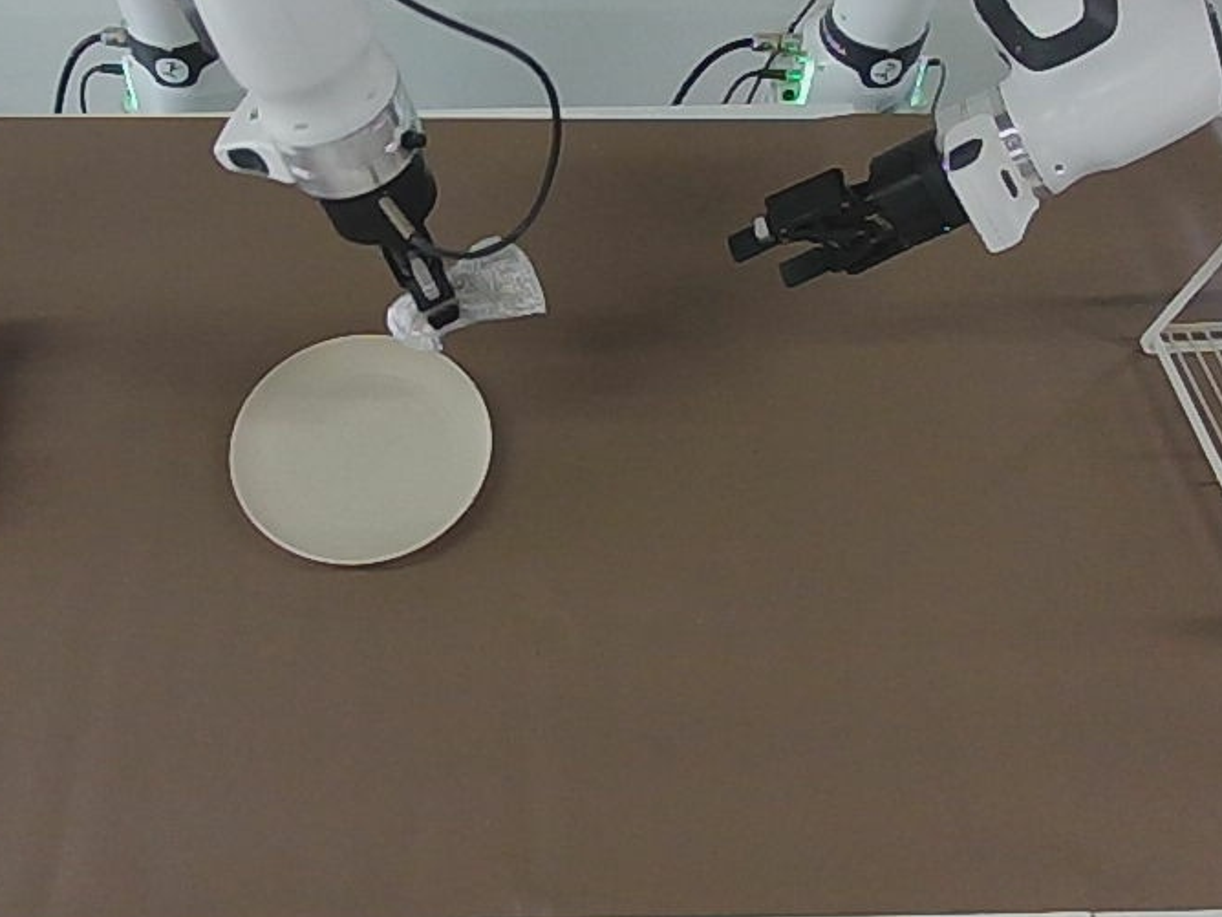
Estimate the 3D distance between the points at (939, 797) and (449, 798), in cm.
36.5
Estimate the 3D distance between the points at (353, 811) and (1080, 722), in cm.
55.8
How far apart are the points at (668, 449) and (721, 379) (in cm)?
9.2
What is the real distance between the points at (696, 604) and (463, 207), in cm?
48.0
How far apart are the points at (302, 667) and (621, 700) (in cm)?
25.1
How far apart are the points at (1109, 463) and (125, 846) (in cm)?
86.8
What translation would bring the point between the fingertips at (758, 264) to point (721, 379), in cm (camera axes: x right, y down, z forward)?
-0.3, 9.8, 15.6
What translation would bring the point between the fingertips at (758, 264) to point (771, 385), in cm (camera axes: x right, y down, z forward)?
4.3, 10.3, 15.2
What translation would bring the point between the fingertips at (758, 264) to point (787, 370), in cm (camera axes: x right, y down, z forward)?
6.0, 9.0, 16.3
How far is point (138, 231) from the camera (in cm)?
114.0
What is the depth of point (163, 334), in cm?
106.9
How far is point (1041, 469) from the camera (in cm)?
99.3
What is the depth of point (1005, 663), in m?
0.894
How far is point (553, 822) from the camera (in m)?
0.823
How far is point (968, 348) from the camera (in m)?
1.071
